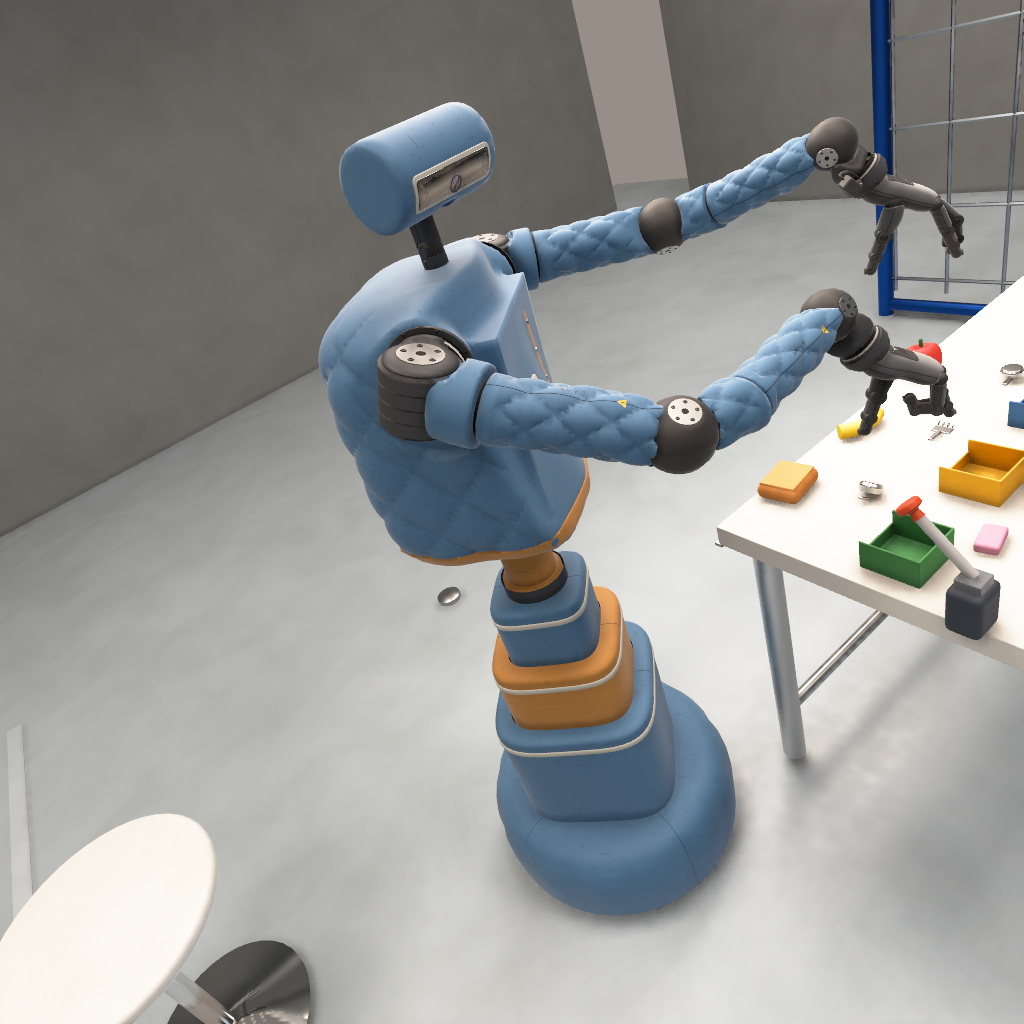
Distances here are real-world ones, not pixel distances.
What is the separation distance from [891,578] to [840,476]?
306 mm

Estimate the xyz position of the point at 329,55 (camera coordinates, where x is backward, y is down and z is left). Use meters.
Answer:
(-5.013, -3.242, 1.296)

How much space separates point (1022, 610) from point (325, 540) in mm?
2836

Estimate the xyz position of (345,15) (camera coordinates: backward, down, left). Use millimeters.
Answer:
(-4995, -3514, 1178)

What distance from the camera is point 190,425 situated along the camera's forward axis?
205.60 inches

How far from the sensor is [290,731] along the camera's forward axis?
93.22 inches

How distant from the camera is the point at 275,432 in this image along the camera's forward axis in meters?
4.75

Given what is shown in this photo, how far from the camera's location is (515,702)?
4.653ft

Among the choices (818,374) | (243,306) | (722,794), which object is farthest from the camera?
(243,306)

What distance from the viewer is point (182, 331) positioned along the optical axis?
5005 millimetres

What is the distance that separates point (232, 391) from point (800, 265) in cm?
403.6

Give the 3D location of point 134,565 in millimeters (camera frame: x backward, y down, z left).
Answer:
(-3765, 285, 2014)

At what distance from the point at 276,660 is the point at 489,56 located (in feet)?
17.12

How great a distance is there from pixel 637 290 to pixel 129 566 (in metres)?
3.57

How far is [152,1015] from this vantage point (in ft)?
5.63

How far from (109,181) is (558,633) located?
4.76m

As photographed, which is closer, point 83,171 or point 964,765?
point 964,765

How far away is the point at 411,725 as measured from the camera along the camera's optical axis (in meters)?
2.22

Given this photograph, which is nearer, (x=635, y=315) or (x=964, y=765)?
(x=964, y=765)

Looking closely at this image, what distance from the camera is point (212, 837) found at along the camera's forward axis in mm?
2104

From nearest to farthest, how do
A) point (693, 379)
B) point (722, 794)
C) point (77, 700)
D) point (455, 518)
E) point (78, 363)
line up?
1. point (455, 518)
2. point (722, 794)
3. point (77, 700)
4. point (693, 379)
5. point (78, 363)

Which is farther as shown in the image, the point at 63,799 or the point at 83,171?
the point at 83,171

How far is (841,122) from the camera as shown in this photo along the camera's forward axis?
1022mm
